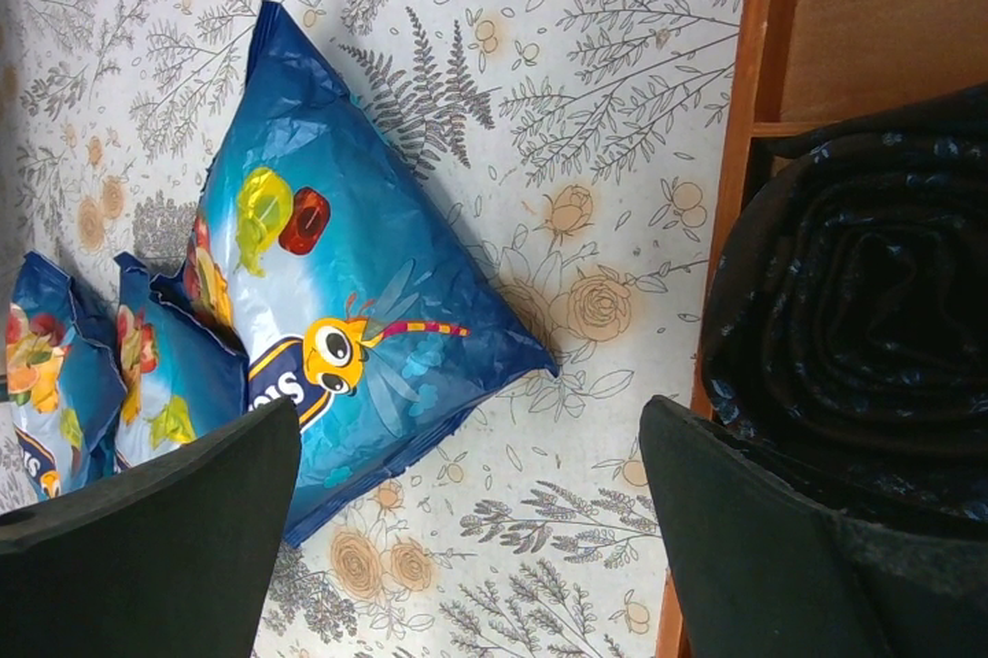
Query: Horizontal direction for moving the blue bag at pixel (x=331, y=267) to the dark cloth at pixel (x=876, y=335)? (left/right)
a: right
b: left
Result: a: right
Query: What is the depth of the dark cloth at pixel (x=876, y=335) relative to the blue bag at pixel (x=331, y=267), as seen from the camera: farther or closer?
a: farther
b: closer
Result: b: closer
